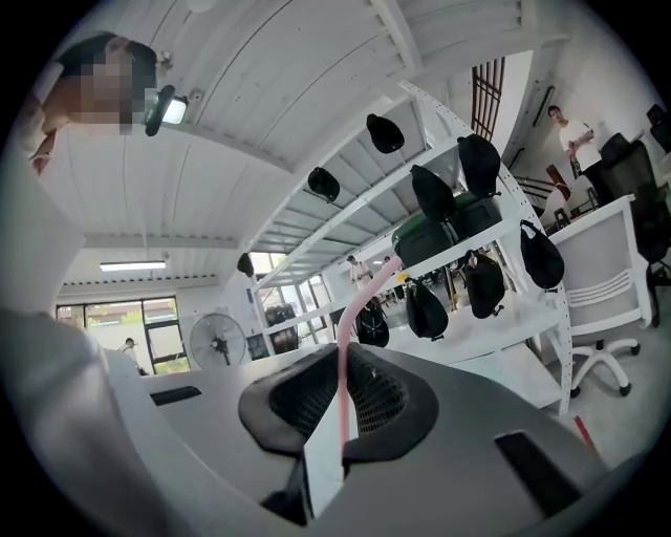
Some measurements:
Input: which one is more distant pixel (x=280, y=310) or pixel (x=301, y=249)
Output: pixel (x=280, y=310)
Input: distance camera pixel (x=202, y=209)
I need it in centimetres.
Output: 183 cm
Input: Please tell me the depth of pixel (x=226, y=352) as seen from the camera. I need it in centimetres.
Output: 169 cm
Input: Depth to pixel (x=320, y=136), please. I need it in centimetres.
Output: 158 cm
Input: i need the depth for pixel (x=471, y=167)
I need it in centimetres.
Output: 43 cm
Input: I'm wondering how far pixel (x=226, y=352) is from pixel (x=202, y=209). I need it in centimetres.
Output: 206 cm
